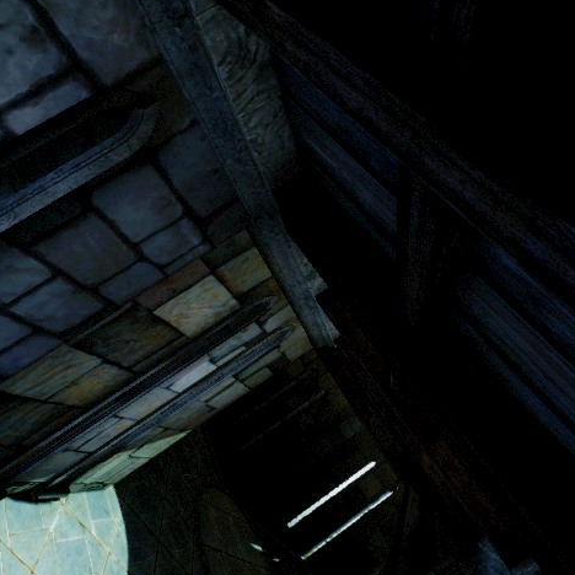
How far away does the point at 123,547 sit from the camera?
5938 millimetres

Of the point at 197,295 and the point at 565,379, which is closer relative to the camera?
the point at 565,379

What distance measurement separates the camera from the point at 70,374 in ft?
11.7

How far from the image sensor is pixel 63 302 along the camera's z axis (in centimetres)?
284

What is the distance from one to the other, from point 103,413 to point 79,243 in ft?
8.43

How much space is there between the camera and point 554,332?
4.24 ft

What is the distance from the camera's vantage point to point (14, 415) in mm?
3610

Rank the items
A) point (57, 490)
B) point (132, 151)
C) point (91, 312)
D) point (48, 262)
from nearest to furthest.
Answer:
1. point (132, 151)
2. point (48, 262)
3. point (91, 312)
4. point (57, 490)

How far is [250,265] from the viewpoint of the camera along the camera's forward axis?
3755 mm

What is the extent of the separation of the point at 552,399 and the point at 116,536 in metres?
6.34

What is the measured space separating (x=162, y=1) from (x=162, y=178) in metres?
1.02

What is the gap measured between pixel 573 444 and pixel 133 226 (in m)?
2.65

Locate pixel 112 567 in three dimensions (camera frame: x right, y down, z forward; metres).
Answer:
(-2.31, 3.65, 5.54)

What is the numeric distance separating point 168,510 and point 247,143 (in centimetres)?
739

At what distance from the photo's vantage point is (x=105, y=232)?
256cm

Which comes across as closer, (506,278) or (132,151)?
(506,278)

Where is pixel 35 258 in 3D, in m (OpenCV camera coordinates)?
(-1.57, -0.19, 2.44)

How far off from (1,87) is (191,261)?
5.67ft

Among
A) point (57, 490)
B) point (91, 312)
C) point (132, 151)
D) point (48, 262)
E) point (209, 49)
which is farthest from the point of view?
point (57, 490)

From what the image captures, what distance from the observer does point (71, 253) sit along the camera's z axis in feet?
8.37

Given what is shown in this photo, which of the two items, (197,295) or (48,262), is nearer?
(48,262)

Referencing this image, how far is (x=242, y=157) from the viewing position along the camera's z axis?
2555 mm

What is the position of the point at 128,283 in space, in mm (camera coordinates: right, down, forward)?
(-1222, -50, 3032)
